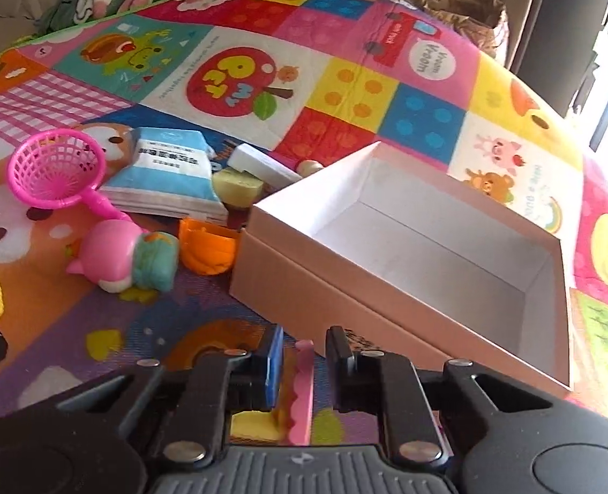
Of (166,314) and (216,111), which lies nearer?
(166,314)

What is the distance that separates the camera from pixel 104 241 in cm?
21.4

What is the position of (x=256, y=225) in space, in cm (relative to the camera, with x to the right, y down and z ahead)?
(-2.6, -1.2, 22.0)

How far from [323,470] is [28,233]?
11.17 inches

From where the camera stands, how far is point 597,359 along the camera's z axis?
309 millimetres

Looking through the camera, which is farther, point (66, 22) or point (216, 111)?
point (66, 22)

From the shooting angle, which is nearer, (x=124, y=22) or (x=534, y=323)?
(x=534, y=323)

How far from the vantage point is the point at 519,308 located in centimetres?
32.5

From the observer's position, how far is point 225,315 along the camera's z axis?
0.243m

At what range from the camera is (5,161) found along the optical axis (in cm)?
30.5

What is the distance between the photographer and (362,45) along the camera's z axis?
53.1 centimetres

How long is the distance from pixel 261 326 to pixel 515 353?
0.199m

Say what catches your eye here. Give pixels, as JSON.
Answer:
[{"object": "toy cupcake", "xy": [301, 391]}]

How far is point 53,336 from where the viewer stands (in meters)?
0.191

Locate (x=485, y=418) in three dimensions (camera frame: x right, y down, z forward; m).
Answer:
(0.033, 0.032, 0.064)

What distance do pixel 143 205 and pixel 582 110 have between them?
407.0 centimetres

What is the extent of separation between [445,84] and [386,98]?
0.318 feet

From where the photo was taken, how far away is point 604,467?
44mm
